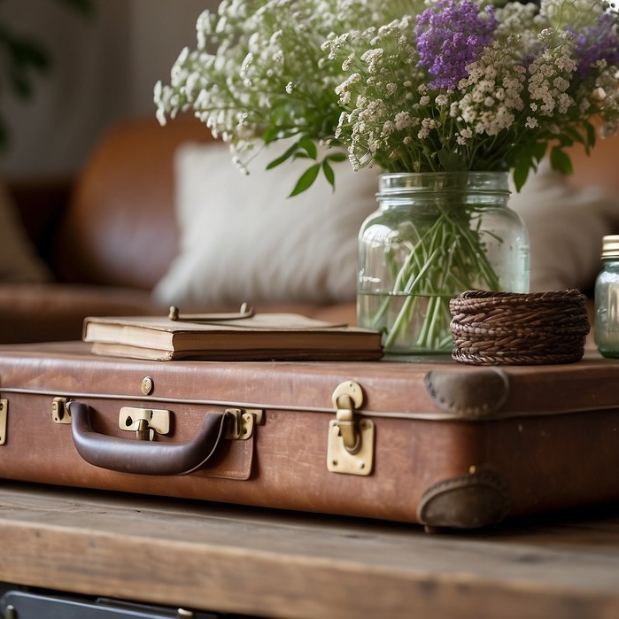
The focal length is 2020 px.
the glass mason jar vase at x=436, y=255 depth (metres): 1.50
distance from camera to the vintage brown leather suitcase (metres): 1.32
range to the wildflower bouquet (metres): 1.47
distance from camera to the worn book cover (metres): 1.44
the surface at x=103, y=386 depth value (metres): 1.47
the surface at x=478, y=47 depth (from camera) (metres): 1.45
